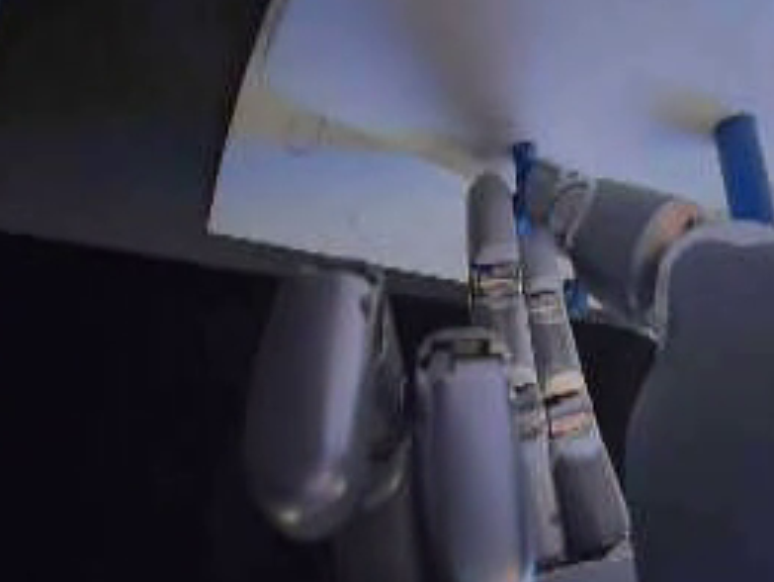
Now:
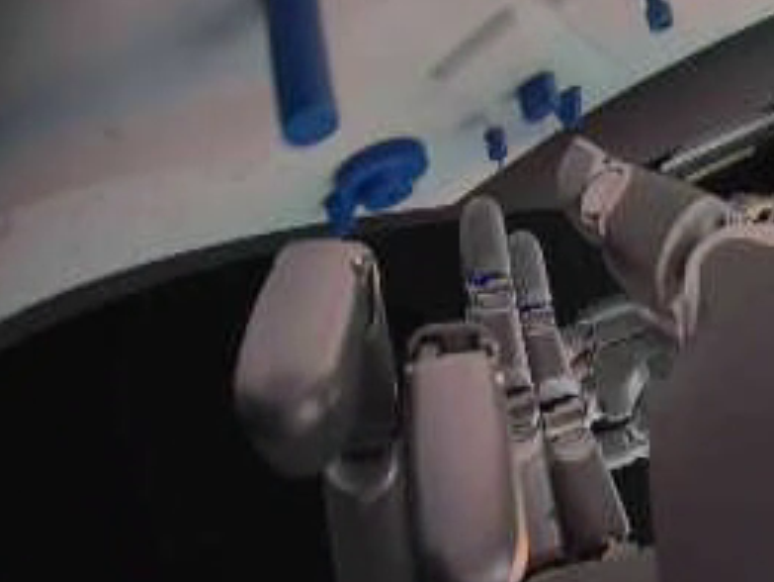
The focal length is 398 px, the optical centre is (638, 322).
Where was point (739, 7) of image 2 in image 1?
out of view
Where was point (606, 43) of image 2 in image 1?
out of view
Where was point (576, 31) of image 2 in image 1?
out of view
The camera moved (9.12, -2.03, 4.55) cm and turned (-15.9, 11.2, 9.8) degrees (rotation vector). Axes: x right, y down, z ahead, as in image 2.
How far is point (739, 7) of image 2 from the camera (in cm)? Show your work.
Match in image 1: out of view, so can't triangulate
Depth by eye ≈ 23.0 cm
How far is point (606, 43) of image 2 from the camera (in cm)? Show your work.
Match in image 1: out of view, so can't triangulate
Depth by eye ≈ 21.2 cm
